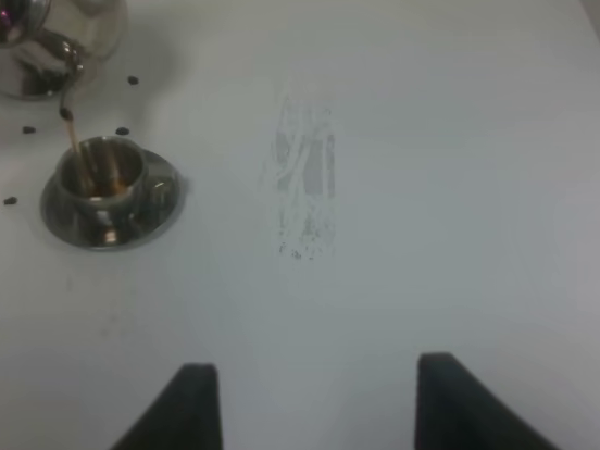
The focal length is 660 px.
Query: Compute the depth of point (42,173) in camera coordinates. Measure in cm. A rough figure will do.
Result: Its depth is about 47 centimeters.
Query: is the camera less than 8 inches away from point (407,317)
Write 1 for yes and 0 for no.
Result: 0
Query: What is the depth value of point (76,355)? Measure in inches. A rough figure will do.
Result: The camera is 15 inches from point (76,355).
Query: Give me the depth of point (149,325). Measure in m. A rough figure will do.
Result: Approximately 0.40 meters.
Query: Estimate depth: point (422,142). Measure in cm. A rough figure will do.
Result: 51 centimeters, roughly.
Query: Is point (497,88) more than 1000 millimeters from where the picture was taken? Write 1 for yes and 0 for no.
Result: 0
